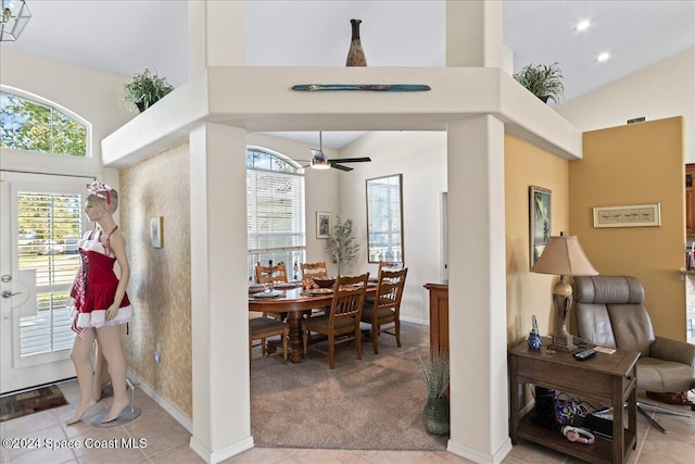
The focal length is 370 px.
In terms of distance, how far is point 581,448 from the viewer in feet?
7.48

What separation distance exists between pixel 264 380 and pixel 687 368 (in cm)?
345

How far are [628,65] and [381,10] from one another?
4.10 metres

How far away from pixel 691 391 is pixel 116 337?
491 cm

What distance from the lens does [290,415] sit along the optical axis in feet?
9.62

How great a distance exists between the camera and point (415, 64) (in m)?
4.46

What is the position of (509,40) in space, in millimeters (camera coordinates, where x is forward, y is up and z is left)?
(4301, 2225, -1890)

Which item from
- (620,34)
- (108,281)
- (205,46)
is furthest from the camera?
(620,34)

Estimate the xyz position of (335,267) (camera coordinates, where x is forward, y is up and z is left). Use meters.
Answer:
(6.98, -0.68, 0.24)

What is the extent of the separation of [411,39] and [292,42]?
1.28 m

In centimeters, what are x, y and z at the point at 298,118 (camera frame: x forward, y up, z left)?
(232, 71, 31)

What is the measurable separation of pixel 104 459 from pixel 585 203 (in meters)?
4.57

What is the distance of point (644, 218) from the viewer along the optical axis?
3502mm

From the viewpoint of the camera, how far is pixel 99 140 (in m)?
3.73

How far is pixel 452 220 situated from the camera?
238 cm

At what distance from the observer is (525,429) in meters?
2.48

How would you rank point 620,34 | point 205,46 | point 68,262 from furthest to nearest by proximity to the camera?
point 620,34
point 68,262
point 205,46

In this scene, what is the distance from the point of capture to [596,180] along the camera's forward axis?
3686 millimetres

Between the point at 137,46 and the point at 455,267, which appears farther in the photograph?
the point at 137,46

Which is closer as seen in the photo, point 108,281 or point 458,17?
point 458,17

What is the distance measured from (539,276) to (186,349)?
2.84 meters

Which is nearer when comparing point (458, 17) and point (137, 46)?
point (458, 17)

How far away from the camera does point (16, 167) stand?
3.30 m
